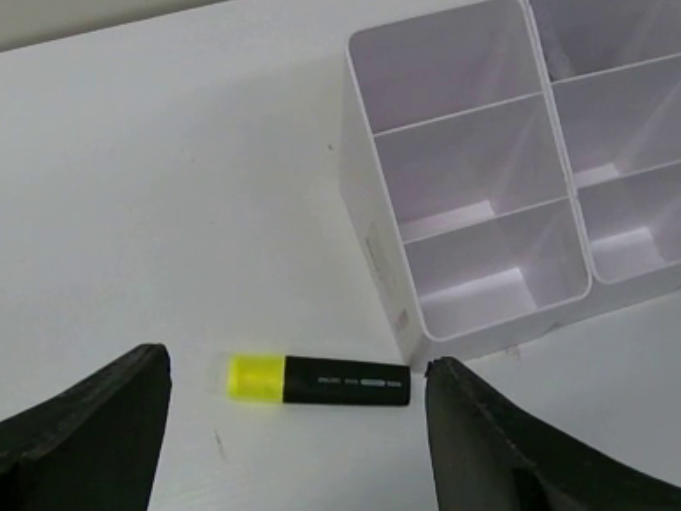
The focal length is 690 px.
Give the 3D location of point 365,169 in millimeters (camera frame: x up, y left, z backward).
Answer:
(45, -13, -367)

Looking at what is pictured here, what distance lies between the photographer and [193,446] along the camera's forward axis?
1.261 ft

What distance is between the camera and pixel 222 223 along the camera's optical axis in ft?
1.457

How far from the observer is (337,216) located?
1.477ft

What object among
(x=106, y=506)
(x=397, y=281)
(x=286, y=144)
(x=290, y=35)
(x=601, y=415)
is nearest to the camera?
(x=106, y=506)

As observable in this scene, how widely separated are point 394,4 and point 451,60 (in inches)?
6.64

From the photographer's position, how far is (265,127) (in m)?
0.476

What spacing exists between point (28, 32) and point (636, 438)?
0.483 m

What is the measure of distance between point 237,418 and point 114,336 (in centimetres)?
9.1

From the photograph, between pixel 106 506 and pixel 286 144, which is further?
pixel 286 144

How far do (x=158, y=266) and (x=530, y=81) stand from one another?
0.242 meters

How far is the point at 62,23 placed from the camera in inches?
19.42

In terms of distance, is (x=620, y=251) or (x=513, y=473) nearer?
(x=513, y=473)

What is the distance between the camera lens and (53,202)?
1.458ft

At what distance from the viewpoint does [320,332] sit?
1.367 feet

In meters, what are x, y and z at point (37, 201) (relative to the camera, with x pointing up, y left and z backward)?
(0.035, 0.197, -0.444)

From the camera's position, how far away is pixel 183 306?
1.375 ft

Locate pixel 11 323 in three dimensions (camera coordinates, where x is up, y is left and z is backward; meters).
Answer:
(-0.041, 0.199, -0.409)

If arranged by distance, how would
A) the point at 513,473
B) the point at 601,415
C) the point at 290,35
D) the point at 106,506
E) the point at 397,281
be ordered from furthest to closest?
the point at 290,35 > the point at 601,415 > the point at 397,281 > the point at 106,506 > the point at 513,473

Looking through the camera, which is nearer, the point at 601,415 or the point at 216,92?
the point at 601,415

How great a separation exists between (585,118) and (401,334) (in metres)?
0.163

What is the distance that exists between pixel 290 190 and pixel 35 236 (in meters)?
0.165

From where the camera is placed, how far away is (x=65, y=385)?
1.297 ft
